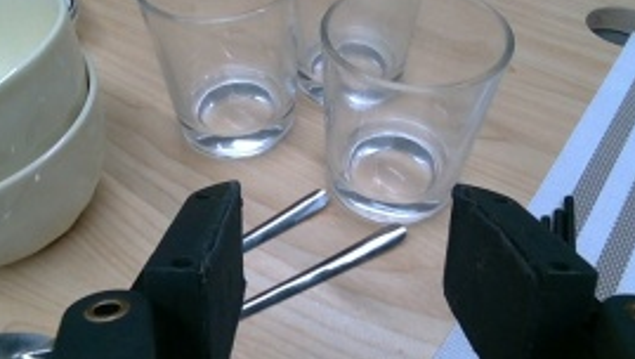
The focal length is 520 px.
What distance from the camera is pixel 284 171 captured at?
267mm

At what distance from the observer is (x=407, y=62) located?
0.257 m

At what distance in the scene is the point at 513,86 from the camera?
0.313 metres

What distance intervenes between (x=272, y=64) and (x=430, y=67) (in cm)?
7.6

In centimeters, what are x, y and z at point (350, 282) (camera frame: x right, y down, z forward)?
(1.4, 4.5, 22.3)

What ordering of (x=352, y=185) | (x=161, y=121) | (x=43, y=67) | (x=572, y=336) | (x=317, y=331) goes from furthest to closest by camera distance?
(x=161, y=121), (x=352, y=185), (x=317, y=331), (x=43, y=67), (x=572, y=336)

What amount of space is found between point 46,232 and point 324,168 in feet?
0.438

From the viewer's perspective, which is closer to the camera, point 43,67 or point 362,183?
point 43,67

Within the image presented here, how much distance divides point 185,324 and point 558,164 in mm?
244

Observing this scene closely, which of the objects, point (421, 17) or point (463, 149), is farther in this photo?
point (421, 17)

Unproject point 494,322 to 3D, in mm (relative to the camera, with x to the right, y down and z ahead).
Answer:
(29, 24, 85)

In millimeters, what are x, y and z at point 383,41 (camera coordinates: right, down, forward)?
(31, -64, 245)

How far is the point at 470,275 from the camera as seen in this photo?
0.094 meters

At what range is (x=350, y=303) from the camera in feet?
0.709

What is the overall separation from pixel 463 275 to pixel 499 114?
0.220m

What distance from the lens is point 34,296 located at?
0.217 m

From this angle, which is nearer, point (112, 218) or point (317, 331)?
point (317, 331)

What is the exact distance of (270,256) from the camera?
0.232 m

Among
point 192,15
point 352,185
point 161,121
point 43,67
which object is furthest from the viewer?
point 161,121

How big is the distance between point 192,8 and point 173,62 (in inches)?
1.91

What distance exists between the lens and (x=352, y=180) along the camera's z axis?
0.228m

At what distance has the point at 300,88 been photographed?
306mm

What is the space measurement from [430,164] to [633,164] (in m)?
0.132
